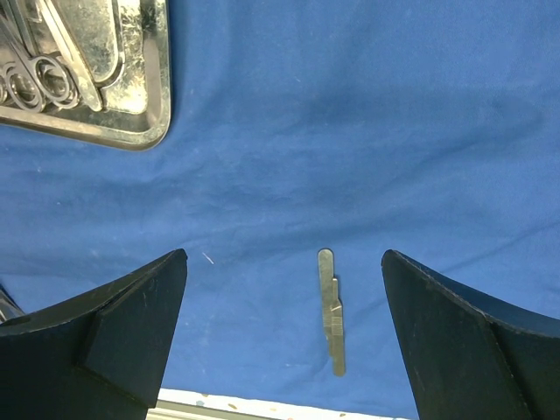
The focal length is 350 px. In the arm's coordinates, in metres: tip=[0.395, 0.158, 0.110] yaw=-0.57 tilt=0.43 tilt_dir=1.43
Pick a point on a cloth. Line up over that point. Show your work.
Cloth: at (349, 130)
Spot straight below the gripper: (309, 182)
Error right in the picture ≈ 0.023 m
Error up in the picture ≈ 0.033 m
Picture right, in the arm's axes = (cos(yaw), sin(yaw)) = (cos(-0.57), sin(-0.57)) = (0.842, -0.540)
Picture up, in the arm's axes = (-sin(yaw), cos(yaw)) = (0.540, 0.842)
Move = error right · picture right + error up · picture up = 0.023 · (0.842, -0.540) + 0.033 · (0.540, 0.842) = (0.037, 0.015) m
Target = tip + move = (0.395, 0.158) + (0.037, 0.015) = (0.432, 0.173) m
Length of the move = √(0.037² + 0.015²) = 0.040 m
Lined up before the move (within 0.02 m)? 0.040 ≥ 0.02, so no
